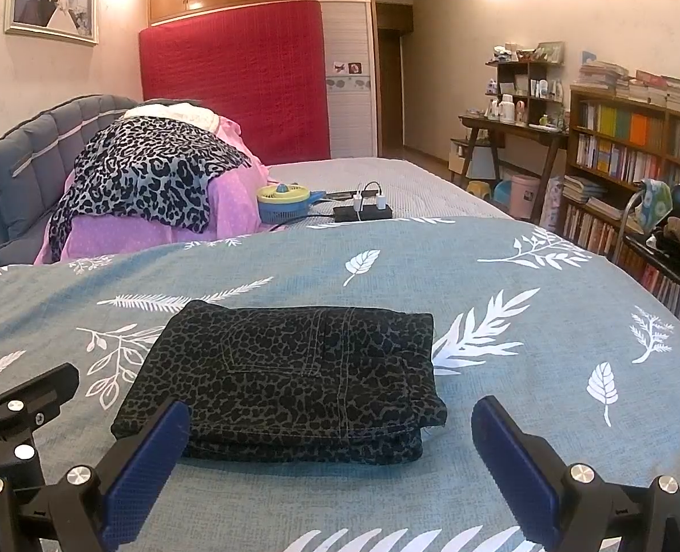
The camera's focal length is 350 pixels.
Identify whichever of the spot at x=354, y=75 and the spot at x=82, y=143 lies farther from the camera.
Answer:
the spot at x=354, y=75
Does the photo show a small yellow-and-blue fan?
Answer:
yes
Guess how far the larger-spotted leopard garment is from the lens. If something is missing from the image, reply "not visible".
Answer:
88 centimeters
